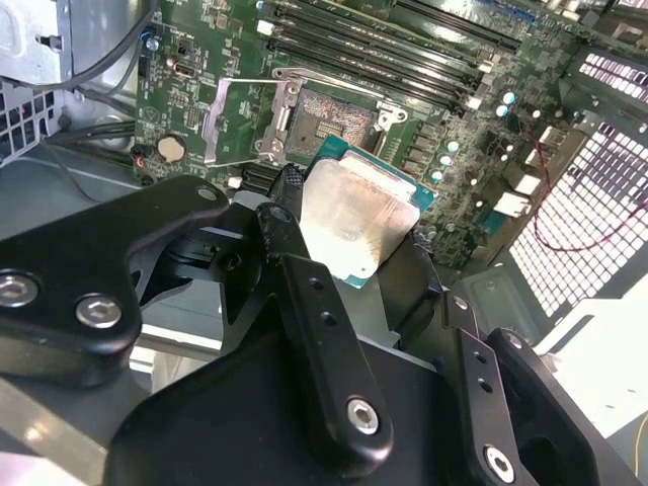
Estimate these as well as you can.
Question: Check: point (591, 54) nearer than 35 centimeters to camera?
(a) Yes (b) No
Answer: (a)

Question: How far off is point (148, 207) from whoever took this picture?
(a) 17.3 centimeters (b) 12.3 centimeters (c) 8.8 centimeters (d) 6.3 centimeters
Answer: (c)

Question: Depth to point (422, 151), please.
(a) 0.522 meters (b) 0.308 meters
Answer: (b)

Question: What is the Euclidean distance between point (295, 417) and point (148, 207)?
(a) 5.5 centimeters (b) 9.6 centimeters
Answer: (a)

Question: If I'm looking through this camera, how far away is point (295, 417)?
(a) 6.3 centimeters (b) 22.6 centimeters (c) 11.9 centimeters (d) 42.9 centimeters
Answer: (a)

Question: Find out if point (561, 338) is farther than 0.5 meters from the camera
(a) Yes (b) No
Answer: (b)

